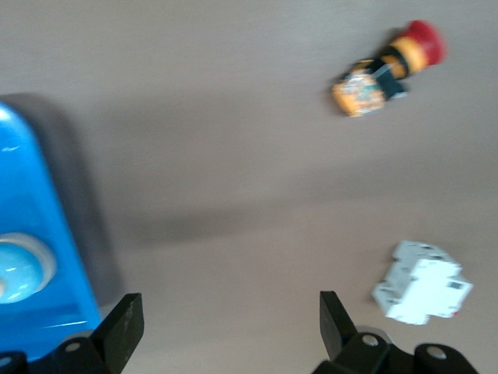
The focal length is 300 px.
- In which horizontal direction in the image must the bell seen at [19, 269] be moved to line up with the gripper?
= right
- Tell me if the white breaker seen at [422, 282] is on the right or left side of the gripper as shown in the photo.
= right
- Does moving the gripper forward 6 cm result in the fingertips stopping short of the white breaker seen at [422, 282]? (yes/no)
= yes
